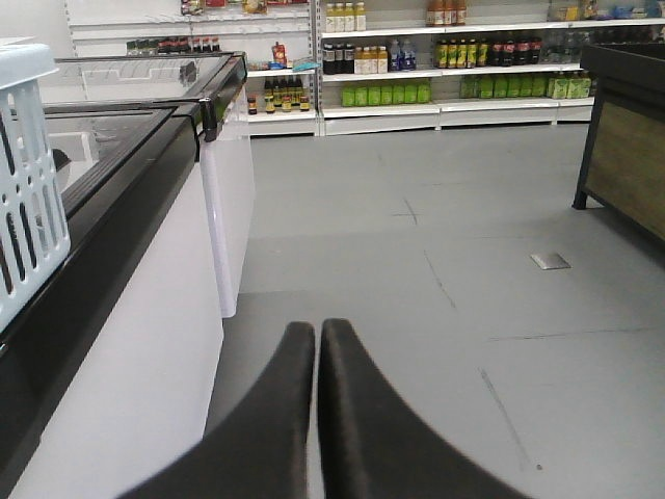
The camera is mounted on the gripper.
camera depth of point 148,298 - 0.62 m
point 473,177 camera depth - 3.00 m
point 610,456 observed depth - 1.22 m
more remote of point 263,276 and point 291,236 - point 291,236
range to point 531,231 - 2.32 m
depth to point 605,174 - 2.29 m
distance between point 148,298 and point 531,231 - 2.06 m
